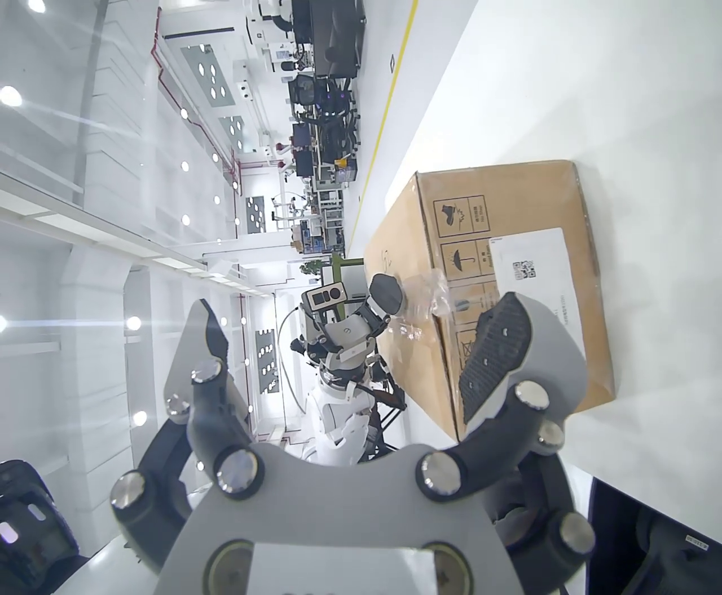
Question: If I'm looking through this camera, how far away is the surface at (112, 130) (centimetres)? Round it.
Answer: 396

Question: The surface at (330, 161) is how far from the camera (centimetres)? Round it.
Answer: 482

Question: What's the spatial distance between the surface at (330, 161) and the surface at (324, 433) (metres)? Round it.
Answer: 5.10

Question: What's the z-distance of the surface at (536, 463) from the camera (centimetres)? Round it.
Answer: 7

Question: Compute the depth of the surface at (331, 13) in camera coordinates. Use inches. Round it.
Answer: 126

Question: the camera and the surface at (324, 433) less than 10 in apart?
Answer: no

